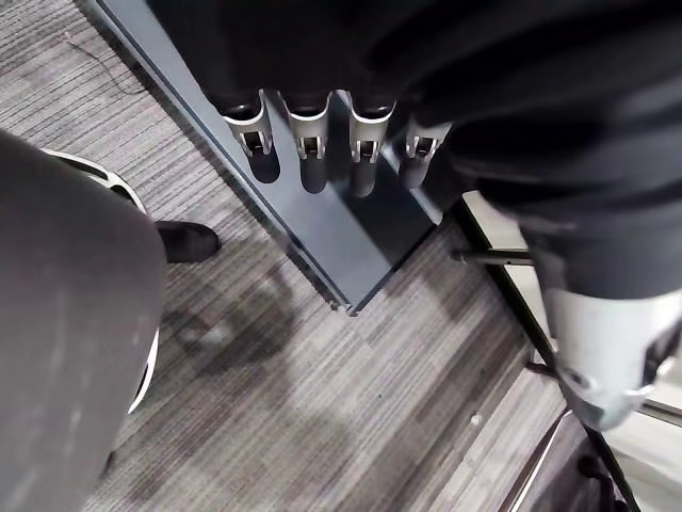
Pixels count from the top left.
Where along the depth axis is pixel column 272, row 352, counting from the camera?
Approximately 63.1 cm.
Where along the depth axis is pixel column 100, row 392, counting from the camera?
Approximately 14.0 cm.
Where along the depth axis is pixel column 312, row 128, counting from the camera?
Approximately 12.8 cm.
